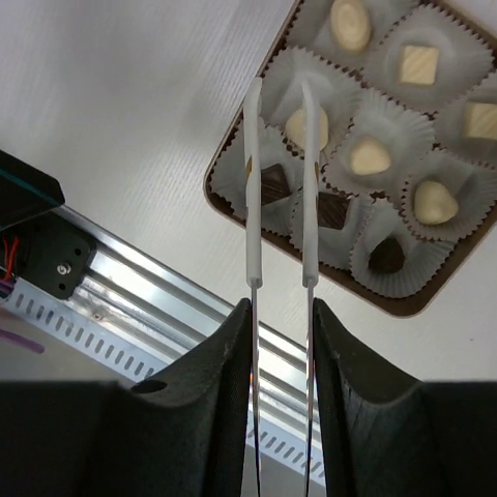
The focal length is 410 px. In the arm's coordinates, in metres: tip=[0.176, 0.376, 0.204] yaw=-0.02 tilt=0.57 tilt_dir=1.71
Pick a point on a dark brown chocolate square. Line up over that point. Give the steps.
Dark brown chocolate square: at (331, 206)
Going straight down, the gripper lands at: (305, 211)
Offset right in the image ≈ 0.020 m
Offset up in the image ≈ 0.001 m
Image right, in the arm's axes = (cos(yaw), sin(yaw)) = (cos(-0.02), sin(-0.02)) = (1.000, -0.020)
Image up, in the arm's axes = (-sin(yaw), cos(yaw)) = (0.020, 1.000)
Move = offset right × image right + offset up × image up = 0.020 × (1.000, -0.020) + 0.001 × (0.020, 1.000) = (0.020, 0.001) m
Target = tip + move = (0.176, 0.376) + (0.020, 0.001) = (0.196, 0.377) m
Length of the move = √(0.020² + 0.001²) = 0.02002 m
Lined up to begin with (within 0.02 m)? 0.02002 ≥ 0.02, so no
